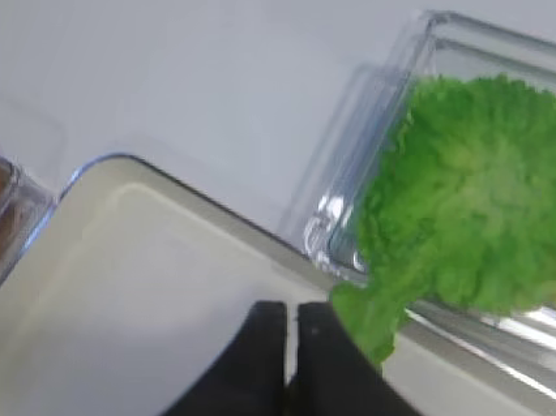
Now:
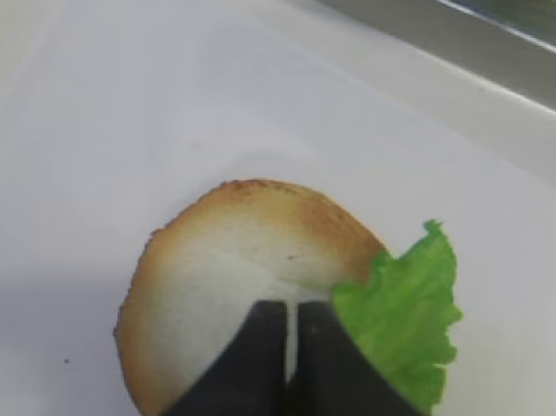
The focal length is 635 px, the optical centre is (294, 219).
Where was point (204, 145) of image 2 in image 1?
hidden
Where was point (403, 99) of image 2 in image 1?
hidden
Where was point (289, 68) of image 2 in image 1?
hidden
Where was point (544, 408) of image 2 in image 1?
out of view
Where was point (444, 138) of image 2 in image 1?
hidden
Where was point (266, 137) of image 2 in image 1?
hidden
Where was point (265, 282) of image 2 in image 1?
out of view
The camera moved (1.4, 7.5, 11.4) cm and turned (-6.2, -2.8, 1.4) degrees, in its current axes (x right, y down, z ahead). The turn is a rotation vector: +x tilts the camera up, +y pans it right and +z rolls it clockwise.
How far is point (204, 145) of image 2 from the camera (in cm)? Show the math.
In image 1: hidden, so can't triangulate
Depth by eye ≈ 23.6 cm
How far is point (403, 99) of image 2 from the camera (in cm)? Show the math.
In image 1: hidden, so can't triangulate
Depth by eye ≈ 22.1 cm
